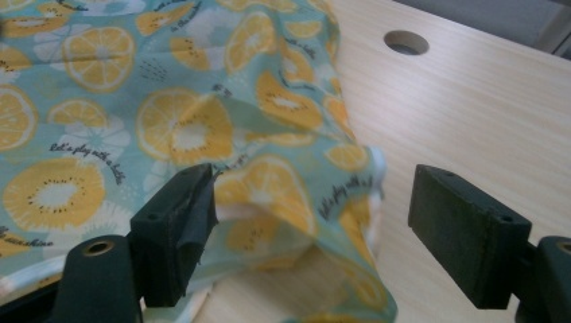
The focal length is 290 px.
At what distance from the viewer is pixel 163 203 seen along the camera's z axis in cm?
7.2

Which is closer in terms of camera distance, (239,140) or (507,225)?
(507,225)

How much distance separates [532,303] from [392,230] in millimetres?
131

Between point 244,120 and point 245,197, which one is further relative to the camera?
point 244,120

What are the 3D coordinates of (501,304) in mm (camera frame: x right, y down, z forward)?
(52, 34, 69)

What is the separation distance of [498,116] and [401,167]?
121 mm

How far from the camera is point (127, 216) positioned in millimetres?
174

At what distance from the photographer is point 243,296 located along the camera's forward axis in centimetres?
16.5

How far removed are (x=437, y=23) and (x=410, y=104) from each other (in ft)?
0.546

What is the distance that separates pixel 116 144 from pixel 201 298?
0.379 ft

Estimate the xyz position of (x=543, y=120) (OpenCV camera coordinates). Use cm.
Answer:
(23.2, -3.7, 26.1)

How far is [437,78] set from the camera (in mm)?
291

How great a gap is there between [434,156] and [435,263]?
87mm

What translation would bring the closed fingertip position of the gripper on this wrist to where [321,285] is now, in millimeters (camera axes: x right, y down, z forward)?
(12, 66, 57)

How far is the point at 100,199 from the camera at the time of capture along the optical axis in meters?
0.177

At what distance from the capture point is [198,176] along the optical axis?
0.284 feet

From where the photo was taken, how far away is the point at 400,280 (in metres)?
0.173

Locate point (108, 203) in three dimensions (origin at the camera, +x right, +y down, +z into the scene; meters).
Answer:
(-0.107, 0.026, 0.176)

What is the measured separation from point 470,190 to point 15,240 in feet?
0.716

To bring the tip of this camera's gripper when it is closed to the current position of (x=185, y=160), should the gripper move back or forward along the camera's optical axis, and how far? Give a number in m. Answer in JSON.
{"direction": "forward", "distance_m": 0.072}

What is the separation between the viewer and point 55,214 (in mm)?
170

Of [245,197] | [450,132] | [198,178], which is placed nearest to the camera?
[198,178]

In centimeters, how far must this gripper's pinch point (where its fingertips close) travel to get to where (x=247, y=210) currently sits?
5.3

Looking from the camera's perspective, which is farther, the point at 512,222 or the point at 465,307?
the point at 465,307

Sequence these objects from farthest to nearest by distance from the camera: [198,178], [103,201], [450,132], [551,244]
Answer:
[450,132] → [103,201] → [198,178] → [551,244]

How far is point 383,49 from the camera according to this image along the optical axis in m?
0.318

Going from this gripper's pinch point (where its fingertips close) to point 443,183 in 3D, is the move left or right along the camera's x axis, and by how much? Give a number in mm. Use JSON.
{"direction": "right", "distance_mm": 37}
